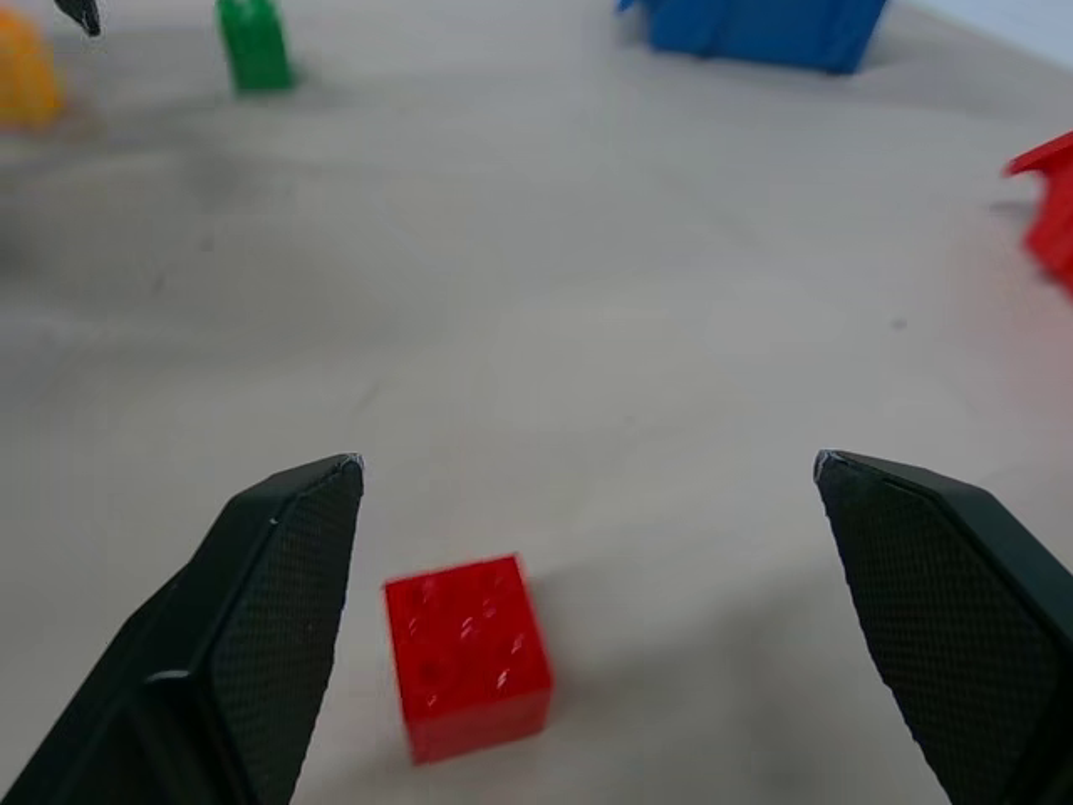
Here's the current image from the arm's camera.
Not the length, the width: how wide is the red cube? 0.029 m
What is the distance between the camera and the red cube? About 0.127 m.
